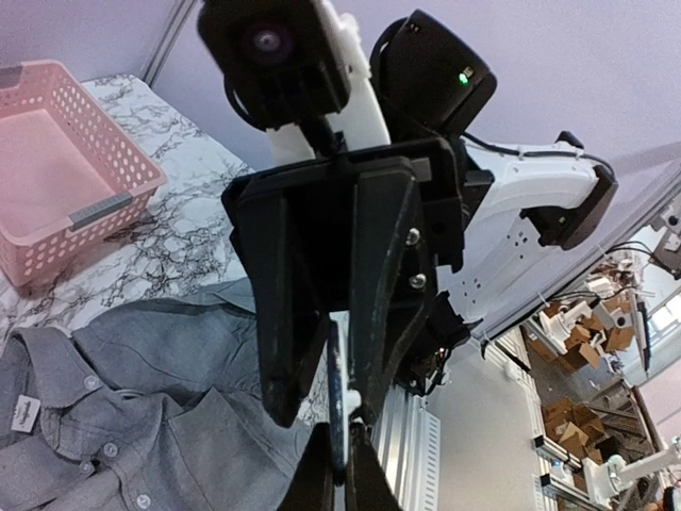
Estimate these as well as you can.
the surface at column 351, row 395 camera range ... 83 mm
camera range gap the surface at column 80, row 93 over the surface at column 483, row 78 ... 194 mm
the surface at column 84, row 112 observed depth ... 384 mm
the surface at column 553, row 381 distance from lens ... 3151 mm
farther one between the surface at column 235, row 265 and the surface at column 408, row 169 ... The surface at column 235, row 265
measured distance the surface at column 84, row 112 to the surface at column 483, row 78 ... 480 mm
